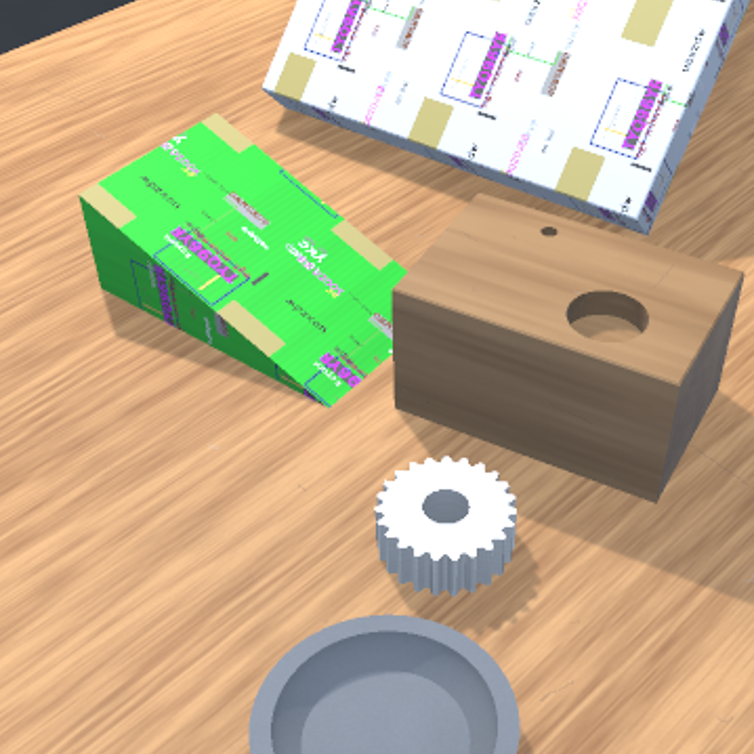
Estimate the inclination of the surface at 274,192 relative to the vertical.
about 70°

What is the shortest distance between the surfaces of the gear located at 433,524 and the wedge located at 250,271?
about 4cm

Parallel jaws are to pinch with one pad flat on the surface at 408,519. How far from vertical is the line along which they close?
about 0°

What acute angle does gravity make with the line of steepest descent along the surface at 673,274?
about 90°

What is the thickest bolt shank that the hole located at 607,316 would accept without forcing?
about 2cm

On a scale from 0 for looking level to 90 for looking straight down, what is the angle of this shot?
about 41°

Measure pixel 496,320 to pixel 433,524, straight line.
about 5cm

